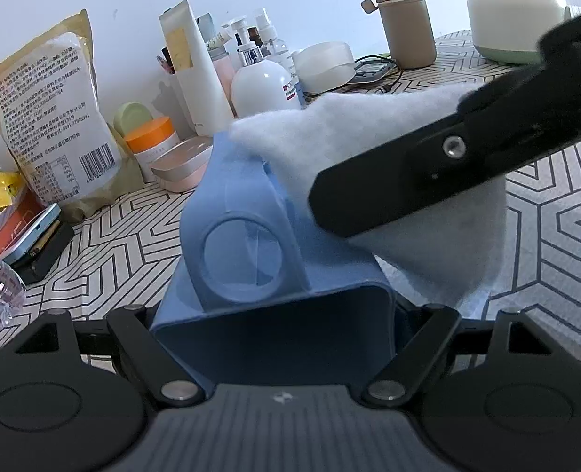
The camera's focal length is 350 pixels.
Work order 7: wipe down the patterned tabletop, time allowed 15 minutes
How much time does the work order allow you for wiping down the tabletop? 15 minutes
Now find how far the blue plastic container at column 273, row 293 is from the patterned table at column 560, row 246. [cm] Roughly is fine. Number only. 18
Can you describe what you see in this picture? I see a blue plastic object close up between black gripper parts, with a crumpled white cloth or tissue beside it and bottles, tubs and a bag behind on a surface with a black line pattern.
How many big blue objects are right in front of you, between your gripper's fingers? There is one big blue object there.
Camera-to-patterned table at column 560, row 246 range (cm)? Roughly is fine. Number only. 16
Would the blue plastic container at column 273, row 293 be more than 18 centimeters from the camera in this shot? no
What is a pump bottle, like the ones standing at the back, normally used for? It is normally used to dispense a liquid such as soap or lotion.
